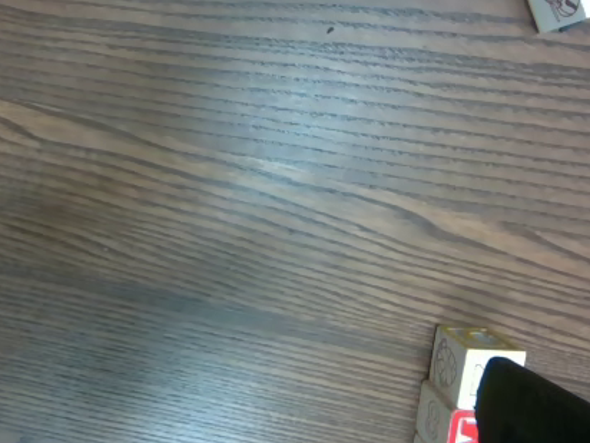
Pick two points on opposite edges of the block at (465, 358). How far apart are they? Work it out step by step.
Physical size ≈ 4.0 cm
Edge pixels: (436, 385), (495, 333)
Size in the image = √((495 − 436)² + (385 − 333)²) = 79 px
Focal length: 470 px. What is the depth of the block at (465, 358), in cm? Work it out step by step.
Distance from the camera = focal length × physical size / size in the image = 470 × 4.0 / 79 = 23.8 cm
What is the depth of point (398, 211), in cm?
23.0
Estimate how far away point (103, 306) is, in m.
0.228
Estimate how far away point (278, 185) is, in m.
0.224
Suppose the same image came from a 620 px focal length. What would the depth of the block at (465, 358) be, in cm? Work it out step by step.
Distance from the camera = focal length × physical size / size in the image = 620 × 4.0 / 79 = 31.4 cm
